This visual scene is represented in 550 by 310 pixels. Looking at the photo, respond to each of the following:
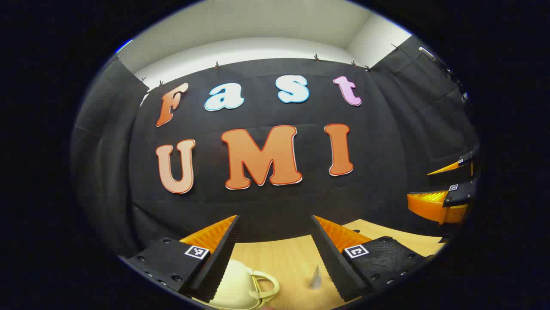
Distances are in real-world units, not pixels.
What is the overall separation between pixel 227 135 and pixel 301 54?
34.66 inches

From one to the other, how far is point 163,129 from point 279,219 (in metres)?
0.930

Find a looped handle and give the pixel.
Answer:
(264, 285)

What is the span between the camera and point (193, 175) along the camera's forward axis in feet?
2.108

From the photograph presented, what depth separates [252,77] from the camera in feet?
2.249

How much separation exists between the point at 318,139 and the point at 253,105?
40.1 centimetres

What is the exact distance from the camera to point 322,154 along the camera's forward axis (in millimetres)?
691

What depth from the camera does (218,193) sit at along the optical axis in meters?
0.650

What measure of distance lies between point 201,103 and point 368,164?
1084 mm

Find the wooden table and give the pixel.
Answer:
(283,258)

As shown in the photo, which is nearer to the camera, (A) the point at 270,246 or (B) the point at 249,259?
(B) the point at 249,259

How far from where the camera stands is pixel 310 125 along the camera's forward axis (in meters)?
0.692

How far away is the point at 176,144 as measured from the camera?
0.642m

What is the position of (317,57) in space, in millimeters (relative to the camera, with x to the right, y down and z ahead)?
(326, -869, 740)

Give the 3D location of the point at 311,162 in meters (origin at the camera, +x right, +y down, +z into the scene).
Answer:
(0.190, 0.031, 0.690)

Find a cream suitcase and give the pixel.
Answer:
[234,286]

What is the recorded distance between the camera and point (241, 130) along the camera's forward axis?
664 millimetres

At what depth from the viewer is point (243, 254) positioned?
1.791ft
